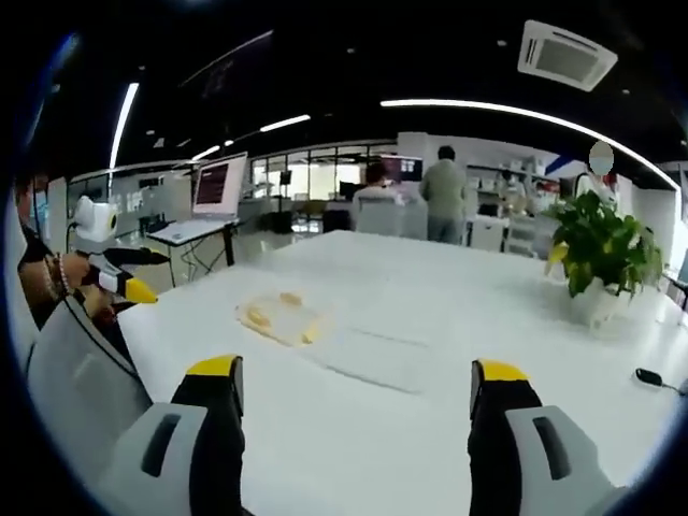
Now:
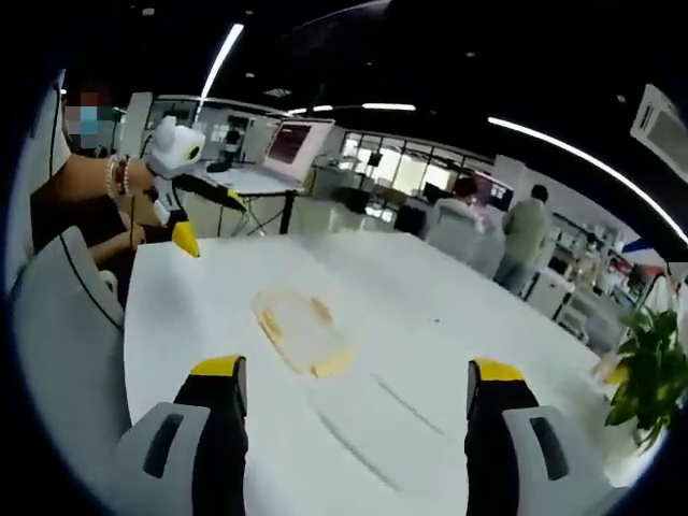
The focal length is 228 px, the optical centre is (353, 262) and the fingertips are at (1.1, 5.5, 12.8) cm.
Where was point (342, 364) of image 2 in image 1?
[323, 329]
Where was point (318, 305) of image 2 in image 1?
[288, 297]
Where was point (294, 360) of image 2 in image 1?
[285, 339]
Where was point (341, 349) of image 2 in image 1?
[316, 319]
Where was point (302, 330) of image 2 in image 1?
[283, 317]
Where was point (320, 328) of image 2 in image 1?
[296, 311]
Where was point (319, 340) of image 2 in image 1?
[299, 318]
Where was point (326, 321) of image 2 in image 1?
[298, 306]
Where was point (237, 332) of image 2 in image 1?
[232, 337]
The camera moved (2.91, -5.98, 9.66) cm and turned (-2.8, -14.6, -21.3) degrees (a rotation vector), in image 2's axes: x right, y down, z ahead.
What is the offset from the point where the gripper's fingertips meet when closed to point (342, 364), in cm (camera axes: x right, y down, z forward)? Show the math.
In image 1: (323, 329)
Lens distortion: too large to triangulate
Depth ≈ 31.7 cm
Right of the camera ≈ -1.7 cm
Down from the camera ≈ 15.4 cm
From the fingertips = (right, down, depth) − fingertips = (-1.7, 15.4, 31.7) − (1.1, 5.5, 12.8) = (-2.8, 9.9, 18.9) cm
Would closing now pinch that exact spot? no
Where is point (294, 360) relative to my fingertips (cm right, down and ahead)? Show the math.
In image 1: (285, 339)
Lens distortion: too large to triangulate
Depth ≈ 29.0 cm
Right of the camera ≈ -8.3 cm
Down from the camera ≈ 13.8 cm
From the fingertips = (right, down, depth) − fingertips = (-8.3, 13.8, 29.0) − (1.1, 5.5, 12.8) = (-9.4, 8.3, 16.2) cm
Would closing now pinch that exact spot? no
